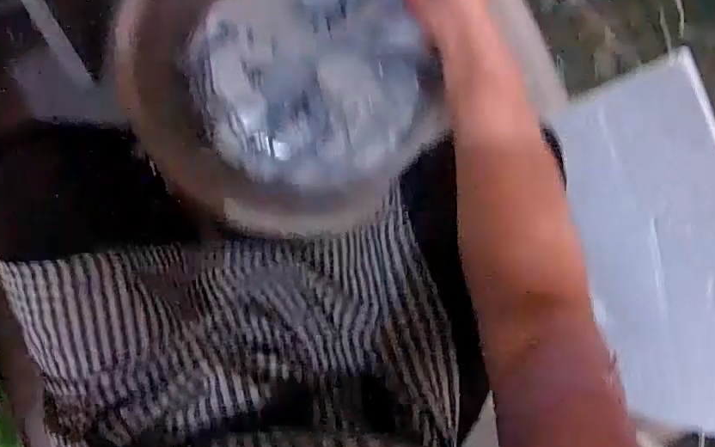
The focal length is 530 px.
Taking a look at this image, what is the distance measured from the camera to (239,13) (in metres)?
0.85

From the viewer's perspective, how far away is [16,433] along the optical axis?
765 millimetres

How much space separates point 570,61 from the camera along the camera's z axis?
70.8 centimetres

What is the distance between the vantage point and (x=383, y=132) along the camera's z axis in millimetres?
877

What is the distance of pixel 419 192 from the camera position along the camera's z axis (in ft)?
1.68

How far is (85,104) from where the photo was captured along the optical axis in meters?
0.81

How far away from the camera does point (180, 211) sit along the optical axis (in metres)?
0.77
